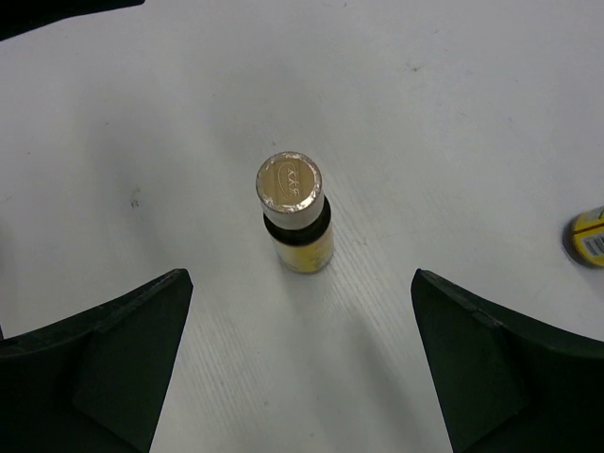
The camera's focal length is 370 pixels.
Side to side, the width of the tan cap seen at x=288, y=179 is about 26 mm.
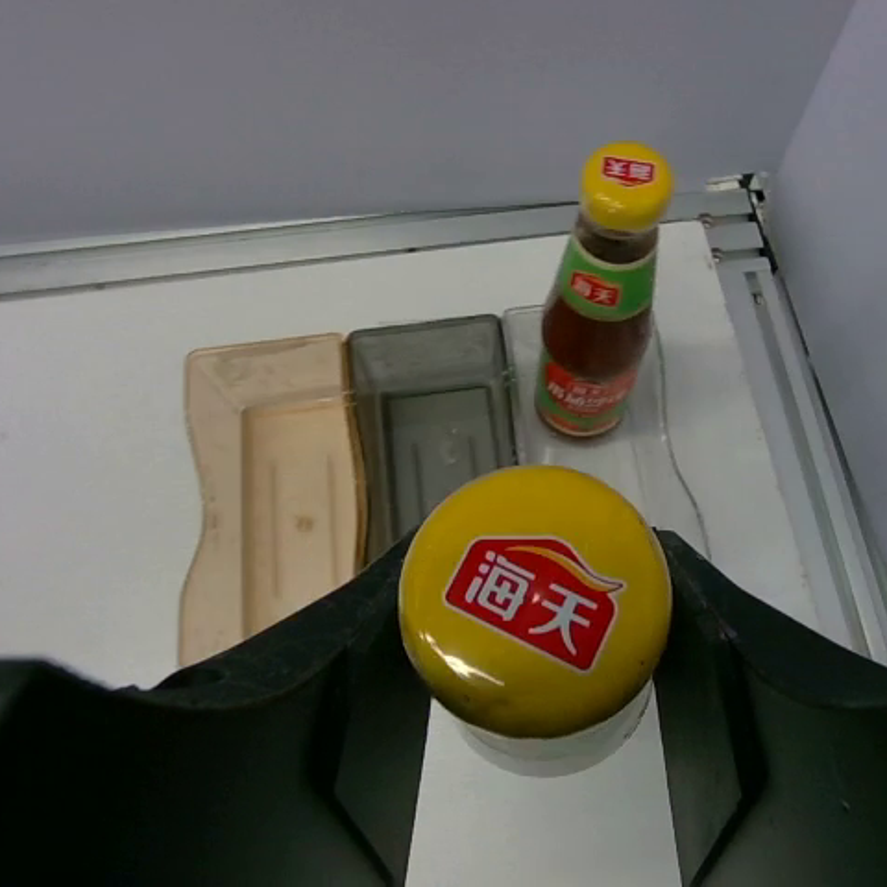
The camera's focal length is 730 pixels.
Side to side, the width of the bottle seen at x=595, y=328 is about 40 mm.
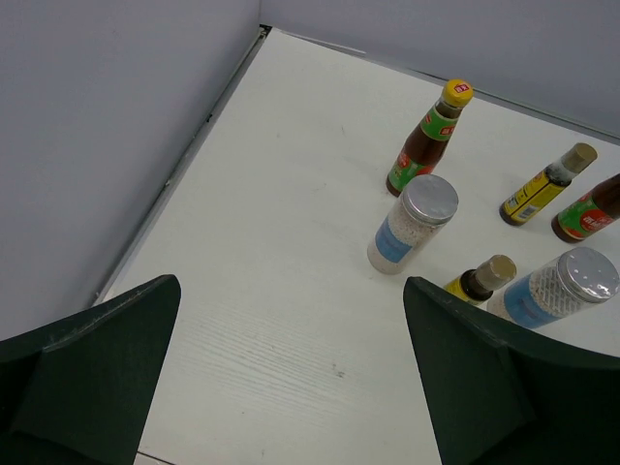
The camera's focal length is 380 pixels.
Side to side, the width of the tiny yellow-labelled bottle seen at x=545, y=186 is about 38 mm.
